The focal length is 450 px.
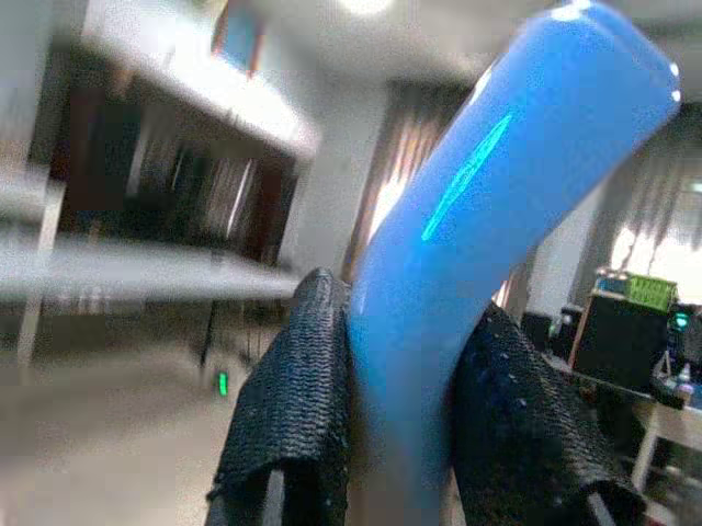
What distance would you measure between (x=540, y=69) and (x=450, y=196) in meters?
0.023

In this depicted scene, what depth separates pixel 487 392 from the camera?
0.215 ft

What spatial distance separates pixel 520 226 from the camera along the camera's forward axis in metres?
0.068

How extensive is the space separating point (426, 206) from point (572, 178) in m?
0.022

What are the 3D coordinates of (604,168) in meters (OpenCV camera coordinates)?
(0.040, -0.015, 0.070)

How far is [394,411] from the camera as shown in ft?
0.240

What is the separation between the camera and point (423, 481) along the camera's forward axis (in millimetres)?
76

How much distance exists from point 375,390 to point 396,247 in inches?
0.93

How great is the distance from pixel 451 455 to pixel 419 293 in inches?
1.16

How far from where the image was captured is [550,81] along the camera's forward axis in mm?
64

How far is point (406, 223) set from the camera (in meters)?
0.072

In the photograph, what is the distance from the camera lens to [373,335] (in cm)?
7.2

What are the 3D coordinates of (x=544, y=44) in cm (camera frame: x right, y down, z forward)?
(2.9, -3.2, 6.6)

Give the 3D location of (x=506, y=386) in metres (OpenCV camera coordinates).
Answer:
(0.022, 0.018, 0.063)

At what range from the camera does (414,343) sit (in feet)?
0.233

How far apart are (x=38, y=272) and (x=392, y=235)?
108.1 cm

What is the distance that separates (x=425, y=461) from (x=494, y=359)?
0.073 ft

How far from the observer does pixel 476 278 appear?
0.069 meters
